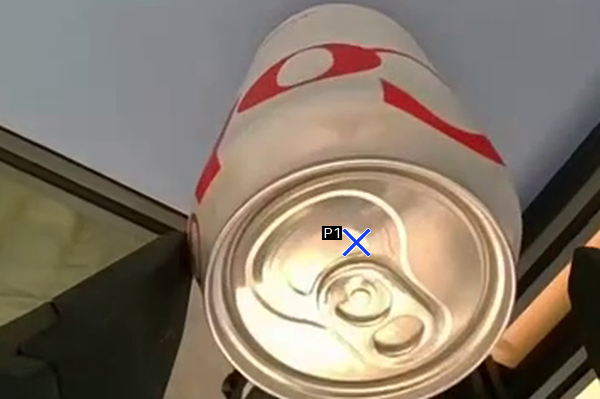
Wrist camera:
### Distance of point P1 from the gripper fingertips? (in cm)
1.8cm

